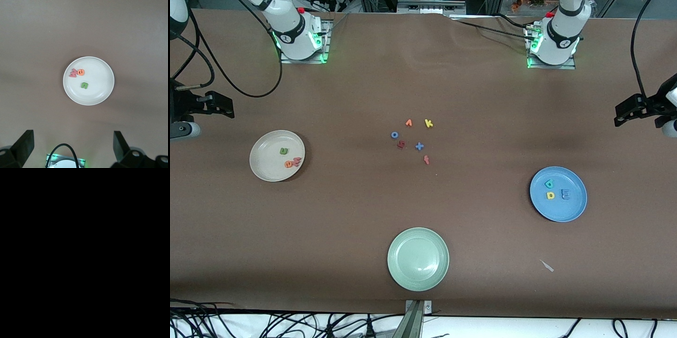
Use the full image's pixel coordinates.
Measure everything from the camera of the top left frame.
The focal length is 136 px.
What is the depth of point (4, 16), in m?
0.47
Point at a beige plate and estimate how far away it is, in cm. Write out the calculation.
Location: (102, 89)
Opposite edges: (63, 80), (114, 80)
Span in the image = 114 - 63 = 51 px
Real span ~ 19.8 cm
Depth = focal length * real span / span in the image = 136 * 19.8 / 51 = 52.8 cm
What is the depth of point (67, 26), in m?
0.48
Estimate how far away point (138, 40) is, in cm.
49.6
